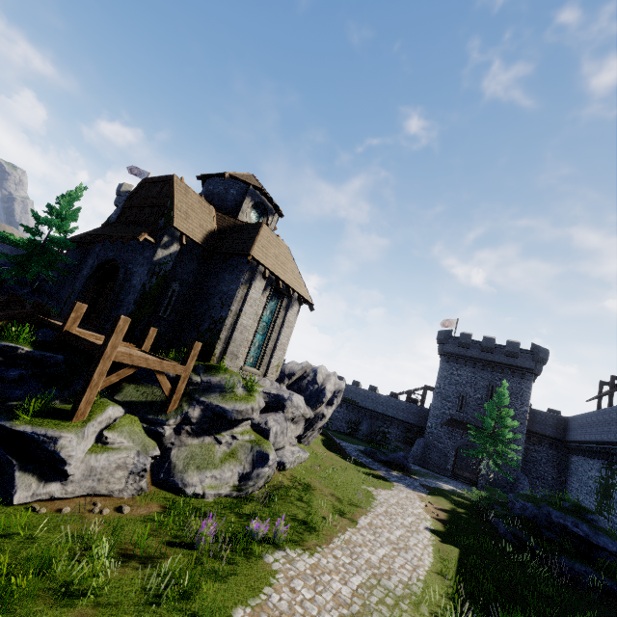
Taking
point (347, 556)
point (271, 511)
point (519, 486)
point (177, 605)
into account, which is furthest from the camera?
point (519, 486)

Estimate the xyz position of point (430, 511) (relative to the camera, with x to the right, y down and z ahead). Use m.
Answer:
(7.60, 12.64, 19.22)

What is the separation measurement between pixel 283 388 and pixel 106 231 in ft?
42.9

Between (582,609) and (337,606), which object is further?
(582,609)

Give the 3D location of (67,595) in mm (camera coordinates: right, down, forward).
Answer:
(-4322, 5153, 5543)

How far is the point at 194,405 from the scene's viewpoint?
11.9 m

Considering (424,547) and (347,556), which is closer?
(347,556)

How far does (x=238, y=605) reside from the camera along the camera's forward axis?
21.7ft

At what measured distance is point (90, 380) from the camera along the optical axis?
29.6ft

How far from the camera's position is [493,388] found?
3644cm

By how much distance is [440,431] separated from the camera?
123ft

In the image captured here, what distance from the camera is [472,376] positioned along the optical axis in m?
37.9

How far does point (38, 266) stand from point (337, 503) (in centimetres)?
2498

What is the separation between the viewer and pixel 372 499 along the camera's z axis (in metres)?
17.0

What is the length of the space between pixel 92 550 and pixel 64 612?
1673 mm

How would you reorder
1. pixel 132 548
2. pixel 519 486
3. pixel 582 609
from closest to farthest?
pixel 132 548, pixel 582 609, pixel 519 486

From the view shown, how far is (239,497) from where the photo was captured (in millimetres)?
11625

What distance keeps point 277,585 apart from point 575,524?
18299 millimetres

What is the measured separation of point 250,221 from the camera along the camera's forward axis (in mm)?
21047

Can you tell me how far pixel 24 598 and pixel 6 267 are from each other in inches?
947

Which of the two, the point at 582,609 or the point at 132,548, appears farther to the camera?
the point at 582,609

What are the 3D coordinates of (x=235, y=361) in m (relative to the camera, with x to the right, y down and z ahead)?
(-3.78, 2.72, 16.00)

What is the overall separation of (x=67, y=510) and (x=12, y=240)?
22.3 metres
